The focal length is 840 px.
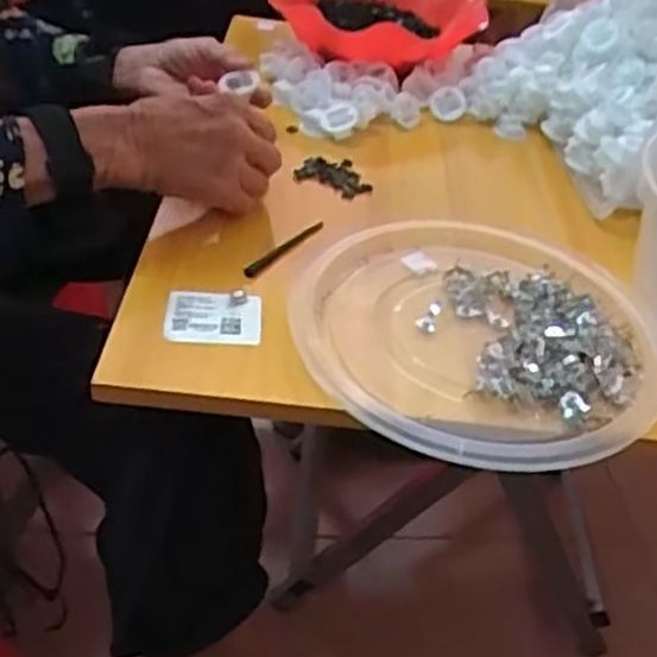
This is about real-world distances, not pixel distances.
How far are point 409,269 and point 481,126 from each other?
27.1 centimetres

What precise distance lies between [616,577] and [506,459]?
2.238 ft

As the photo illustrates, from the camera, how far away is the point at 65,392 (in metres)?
0.574

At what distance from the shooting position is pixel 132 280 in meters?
0.567

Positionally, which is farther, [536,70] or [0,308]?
[536,70]

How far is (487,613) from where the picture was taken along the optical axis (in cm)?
101.7

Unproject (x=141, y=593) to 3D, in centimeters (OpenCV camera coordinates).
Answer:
(-13.5, 19.3, 61.6)

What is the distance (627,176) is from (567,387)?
0.240 metres

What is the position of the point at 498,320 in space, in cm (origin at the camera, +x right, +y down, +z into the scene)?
(11.1, -0.5, 54.7)

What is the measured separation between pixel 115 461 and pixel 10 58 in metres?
0.387

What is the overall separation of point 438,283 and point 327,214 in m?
0.126

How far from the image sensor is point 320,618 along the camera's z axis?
1033 millimetres

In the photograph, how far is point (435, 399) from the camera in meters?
0.487

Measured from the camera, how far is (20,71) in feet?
2.514

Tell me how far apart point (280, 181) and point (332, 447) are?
48.2 centimetres

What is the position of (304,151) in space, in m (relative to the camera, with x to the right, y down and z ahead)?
(-0.021, -0.158, 0.752)

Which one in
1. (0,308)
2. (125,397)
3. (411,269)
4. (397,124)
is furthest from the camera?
(397,124)

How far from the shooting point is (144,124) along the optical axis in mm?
551

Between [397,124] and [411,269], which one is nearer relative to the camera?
[411,269]

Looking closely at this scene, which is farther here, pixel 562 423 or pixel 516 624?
pixel 516 624

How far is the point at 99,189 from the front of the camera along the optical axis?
21.50 inches

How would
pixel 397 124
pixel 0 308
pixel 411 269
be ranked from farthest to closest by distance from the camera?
pixel 397 124 > pixel 411 269 > pixel 0 308

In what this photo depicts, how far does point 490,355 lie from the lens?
51.1cm
